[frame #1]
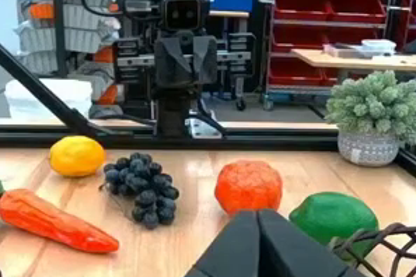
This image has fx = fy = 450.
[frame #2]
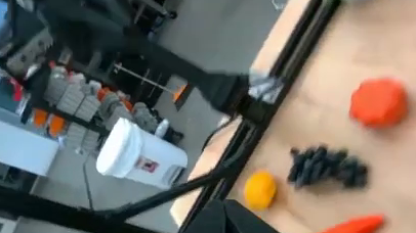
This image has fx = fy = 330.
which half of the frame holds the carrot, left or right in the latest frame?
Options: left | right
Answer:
right
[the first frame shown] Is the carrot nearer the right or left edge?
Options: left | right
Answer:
left
